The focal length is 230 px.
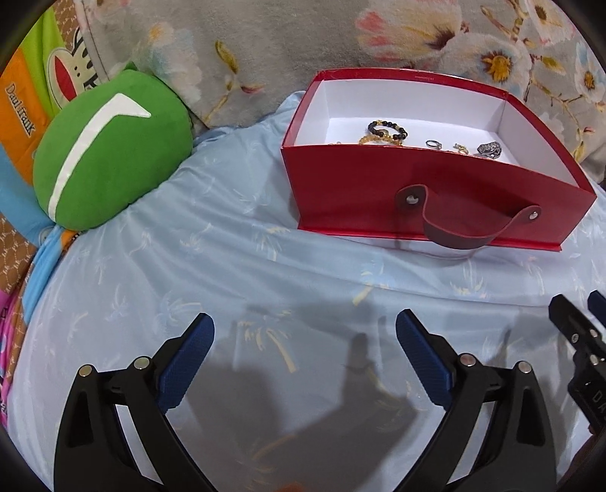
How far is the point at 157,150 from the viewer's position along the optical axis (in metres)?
0.325

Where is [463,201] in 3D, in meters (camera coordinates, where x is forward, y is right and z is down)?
(0.152, 0.128, -0.035)

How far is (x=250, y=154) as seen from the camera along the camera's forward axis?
308 mm

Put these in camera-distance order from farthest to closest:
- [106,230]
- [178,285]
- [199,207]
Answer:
1. [106,230]
2. [199,207]
3. [178,285]

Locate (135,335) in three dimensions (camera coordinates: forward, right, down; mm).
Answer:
(161, -152, 81)

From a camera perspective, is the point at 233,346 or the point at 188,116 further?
the point at 188,116

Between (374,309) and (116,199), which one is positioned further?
(116,199)

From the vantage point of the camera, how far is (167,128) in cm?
33.0

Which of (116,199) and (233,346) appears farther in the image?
(116,199)

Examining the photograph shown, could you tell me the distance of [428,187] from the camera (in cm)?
15.1

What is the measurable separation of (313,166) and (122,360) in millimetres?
234

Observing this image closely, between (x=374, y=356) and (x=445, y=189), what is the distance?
130 millimetres

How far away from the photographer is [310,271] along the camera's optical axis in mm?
180

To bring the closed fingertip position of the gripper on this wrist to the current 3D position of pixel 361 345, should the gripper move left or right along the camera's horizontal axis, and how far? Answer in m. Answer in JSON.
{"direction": "right", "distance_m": 0.040}

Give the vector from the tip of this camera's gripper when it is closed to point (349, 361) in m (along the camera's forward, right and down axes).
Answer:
(0.006, 0.031, 0.040)

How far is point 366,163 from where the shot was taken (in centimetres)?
14.9

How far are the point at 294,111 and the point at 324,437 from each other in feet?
1.322

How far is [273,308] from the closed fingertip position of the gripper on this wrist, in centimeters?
4.5

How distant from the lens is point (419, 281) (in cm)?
16.1

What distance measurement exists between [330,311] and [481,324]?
0.118 meters

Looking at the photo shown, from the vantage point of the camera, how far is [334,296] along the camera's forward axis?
0.164m

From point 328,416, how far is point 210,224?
0.702 ft

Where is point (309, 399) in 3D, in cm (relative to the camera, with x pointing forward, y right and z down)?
(12.2, 0.4, 9.6)

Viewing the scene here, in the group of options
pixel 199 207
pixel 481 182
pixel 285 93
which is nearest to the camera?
pixel 481 182

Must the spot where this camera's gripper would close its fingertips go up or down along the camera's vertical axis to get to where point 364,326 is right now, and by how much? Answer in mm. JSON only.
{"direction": "down", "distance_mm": 20}

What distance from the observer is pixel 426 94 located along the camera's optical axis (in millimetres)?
272

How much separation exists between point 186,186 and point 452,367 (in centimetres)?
34.9
